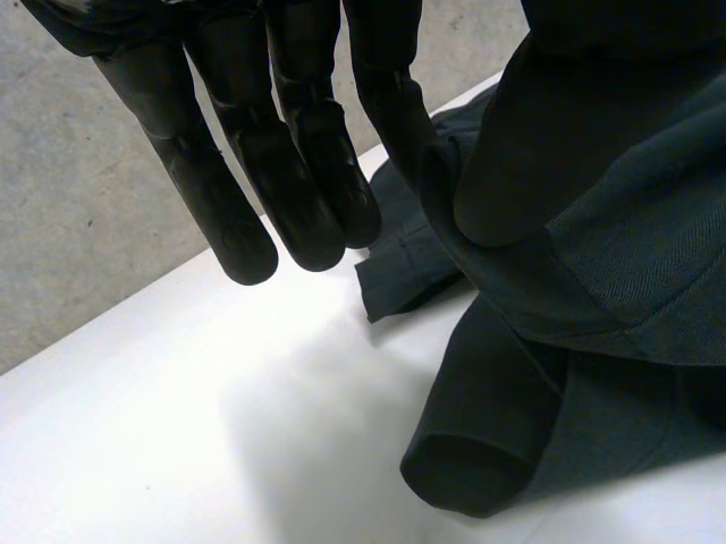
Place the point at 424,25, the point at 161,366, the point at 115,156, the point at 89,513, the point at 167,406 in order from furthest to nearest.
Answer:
the point at 424,25
the point at 115,156
the point at 161,366
the point at 167,406
the point at 89,513

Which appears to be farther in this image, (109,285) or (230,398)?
(109,285)

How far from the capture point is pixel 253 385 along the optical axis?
10.84 inches

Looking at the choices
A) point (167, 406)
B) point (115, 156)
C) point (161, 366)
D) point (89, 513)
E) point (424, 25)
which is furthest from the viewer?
point (424, 25)

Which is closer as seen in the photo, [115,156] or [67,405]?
[67,405]

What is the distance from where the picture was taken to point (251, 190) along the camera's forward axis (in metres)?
0.61

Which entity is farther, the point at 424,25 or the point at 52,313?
the point at 424,25

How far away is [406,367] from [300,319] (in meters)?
0.11

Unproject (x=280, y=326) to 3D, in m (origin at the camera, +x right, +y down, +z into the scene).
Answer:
(-0.061, 0.037, 0.324)

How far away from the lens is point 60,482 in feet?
0.90

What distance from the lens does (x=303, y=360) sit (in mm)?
275

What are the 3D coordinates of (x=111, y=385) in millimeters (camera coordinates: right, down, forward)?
(-207, 91, 363)

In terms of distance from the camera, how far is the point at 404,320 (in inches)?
10.51

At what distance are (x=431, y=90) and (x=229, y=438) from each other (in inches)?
25.67

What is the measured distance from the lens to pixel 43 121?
48.3 centimetres

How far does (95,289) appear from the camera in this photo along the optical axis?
0.54m

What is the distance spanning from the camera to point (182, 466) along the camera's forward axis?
0.783 ft

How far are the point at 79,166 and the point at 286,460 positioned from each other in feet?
1.53

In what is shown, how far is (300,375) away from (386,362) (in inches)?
2.20

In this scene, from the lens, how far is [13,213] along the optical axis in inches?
19.16

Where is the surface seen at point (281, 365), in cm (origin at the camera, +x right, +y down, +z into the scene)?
(-5.2, 5.7, 28.1)

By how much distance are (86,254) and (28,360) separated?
0.461 ft

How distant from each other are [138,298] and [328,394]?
0.40m
